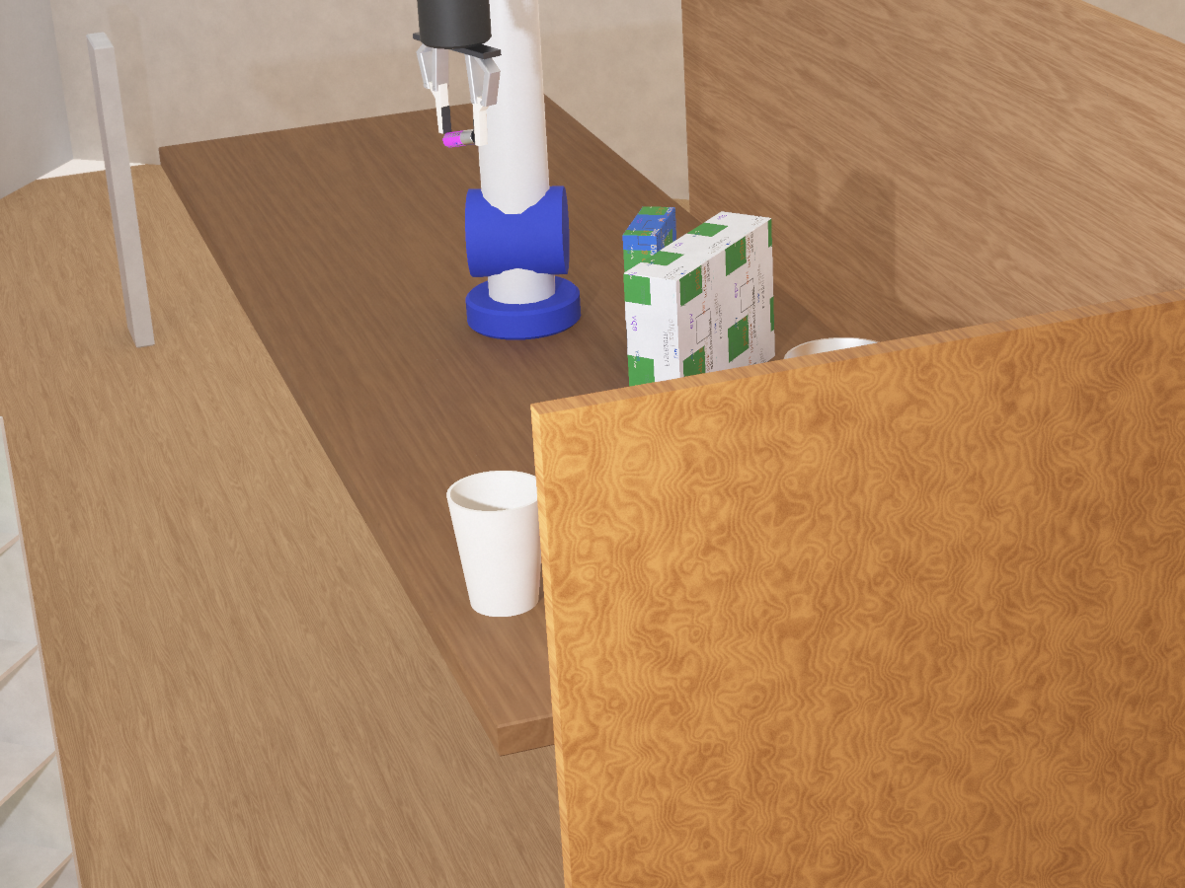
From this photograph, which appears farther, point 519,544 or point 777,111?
point 777,111

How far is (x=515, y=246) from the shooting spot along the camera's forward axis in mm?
2715

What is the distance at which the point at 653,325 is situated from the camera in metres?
2.465

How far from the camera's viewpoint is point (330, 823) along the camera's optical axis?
3.496 m

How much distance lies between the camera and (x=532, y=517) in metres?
2.096

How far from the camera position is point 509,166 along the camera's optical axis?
2.695 meters

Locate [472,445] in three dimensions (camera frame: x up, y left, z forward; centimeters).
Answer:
(-0.2, 12.4, 248.1)

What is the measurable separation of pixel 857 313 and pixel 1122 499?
1503mm

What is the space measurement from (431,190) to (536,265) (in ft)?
1.926

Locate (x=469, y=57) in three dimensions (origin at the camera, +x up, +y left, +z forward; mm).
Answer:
(357, 113, 2214)

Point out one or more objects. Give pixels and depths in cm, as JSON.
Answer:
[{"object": "battery", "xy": [459, 138], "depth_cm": 226.6}]

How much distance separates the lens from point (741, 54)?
3521 millimetres

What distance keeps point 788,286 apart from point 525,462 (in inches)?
45.30

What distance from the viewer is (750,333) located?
8.518 ft

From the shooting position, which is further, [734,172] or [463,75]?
[463,75]

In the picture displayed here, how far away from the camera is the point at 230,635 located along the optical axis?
13.273 ft

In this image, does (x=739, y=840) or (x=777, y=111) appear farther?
(x=777, y=111)

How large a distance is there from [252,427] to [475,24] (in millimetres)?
2744
